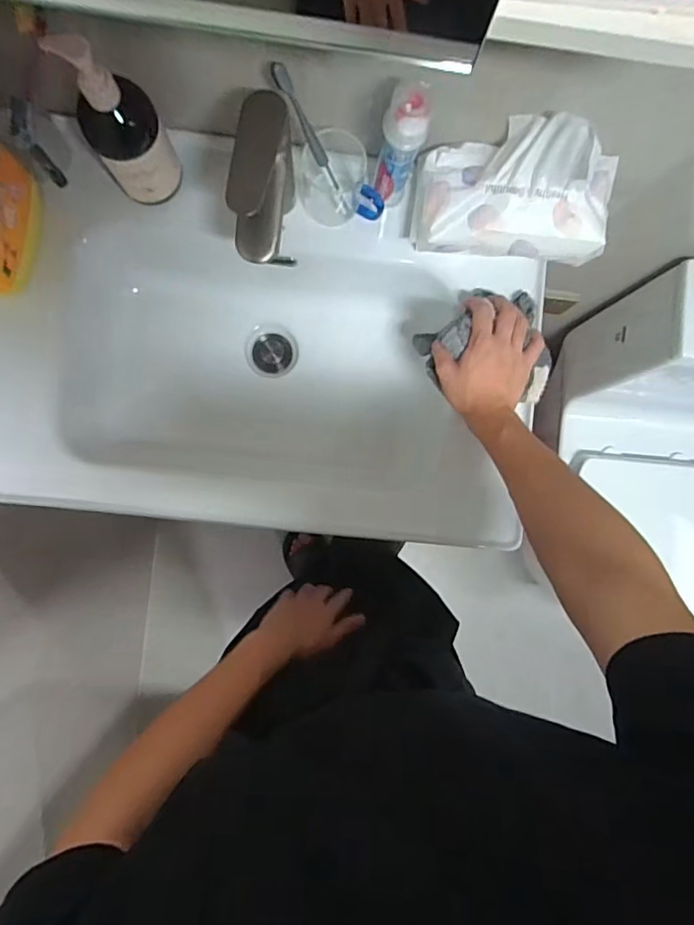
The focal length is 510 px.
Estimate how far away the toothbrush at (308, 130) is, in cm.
54.4
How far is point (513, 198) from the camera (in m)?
0.502
